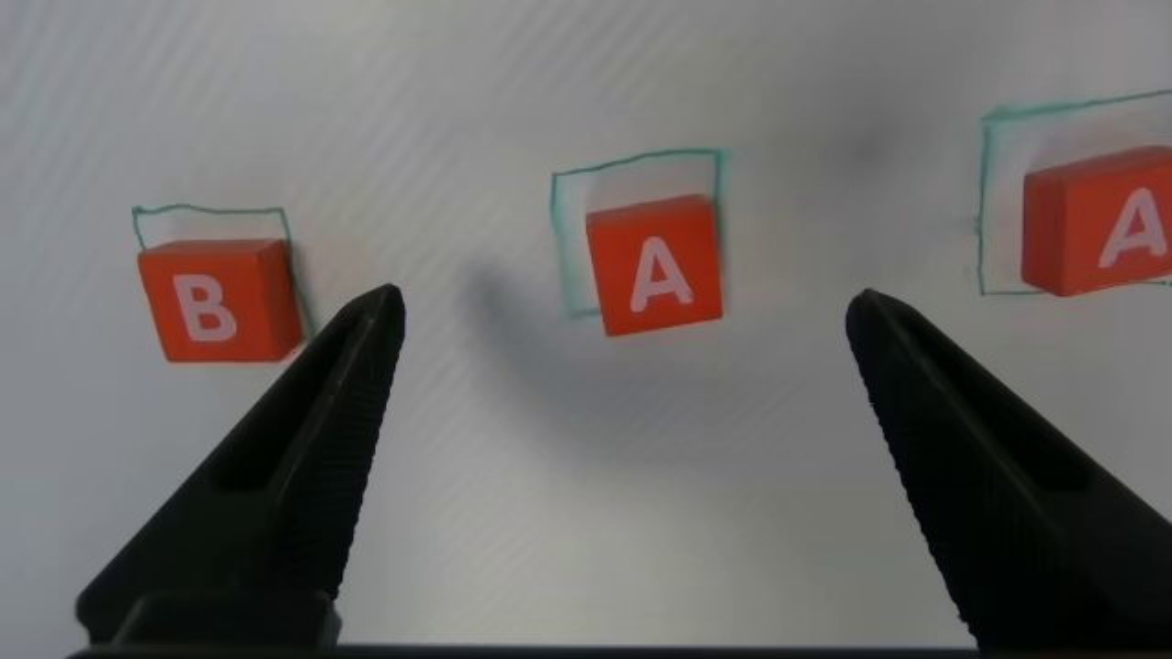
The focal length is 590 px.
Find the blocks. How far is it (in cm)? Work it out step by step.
Pixel: (654, 266)
Edges: (595, 275), (716, 254)
Span in the image = √((716 − 595)² + (275 − 254)²) = 123 px
Real span ≈ 2.9 cm
Distance = focal length × real span / span in the image = 590 × 2.9 / 123 = 13.9 cm
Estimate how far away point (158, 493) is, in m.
0.184
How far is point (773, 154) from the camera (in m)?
0.144
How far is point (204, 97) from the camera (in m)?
0.141
